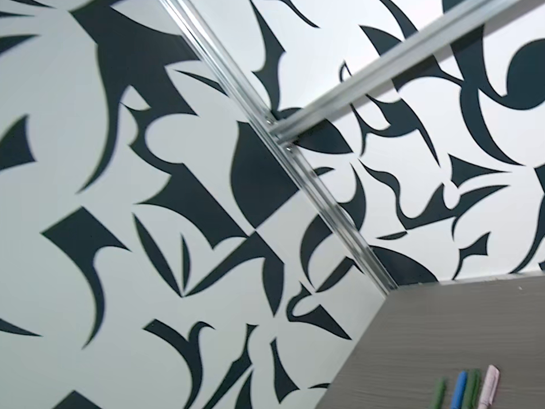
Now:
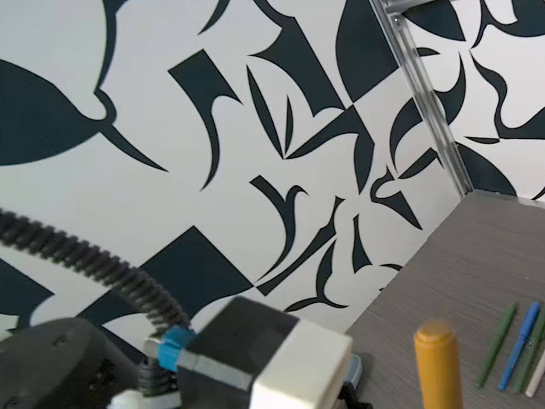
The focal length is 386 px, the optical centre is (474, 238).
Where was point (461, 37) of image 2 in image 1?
[348, 150]
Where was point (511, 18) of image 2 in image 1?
[385, 124]
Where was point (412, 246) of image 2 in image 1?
[340, 358]
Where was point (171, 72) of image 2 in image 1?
[46, 233]
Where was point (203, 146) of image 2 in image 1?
[84, 301]
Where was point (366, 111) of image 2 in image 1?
[270, 235]
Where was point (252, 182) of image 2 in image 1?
[147, 328]
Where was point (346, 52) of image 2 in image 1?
[241, 185]
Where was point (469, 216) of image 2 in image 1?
[393, 311]
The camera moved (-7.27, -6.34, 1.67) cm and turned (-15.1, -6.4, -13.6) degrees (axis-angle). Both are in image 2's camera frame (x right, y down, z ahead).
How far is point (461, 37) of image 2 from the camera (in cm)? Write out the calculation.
Match in image 1: (348, 150)
Lens distortion: small, but non-square pixels can throw off triangulation
Estimated depth ≈ 68.0 cm
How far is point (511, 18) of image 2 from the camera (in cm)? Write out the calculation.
Match in image 1: (385, 124)
Lens distortion: small, but non-square pixels can throw off triangulation
Estimated depth ≈ 59.5 cm
